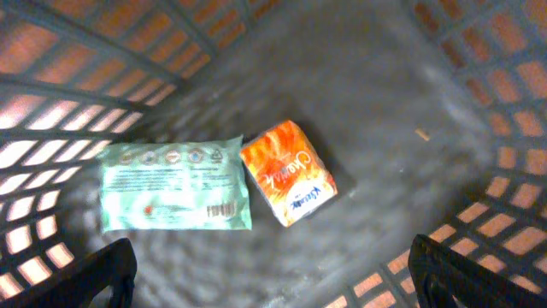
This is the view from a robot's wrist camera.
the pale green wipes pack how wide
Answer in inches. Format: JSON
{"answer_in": 2.7}

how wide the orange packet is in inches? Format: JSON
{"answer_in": 2.1}

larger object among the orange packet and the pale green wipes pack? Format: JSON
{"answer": "pale green wipes pack"}

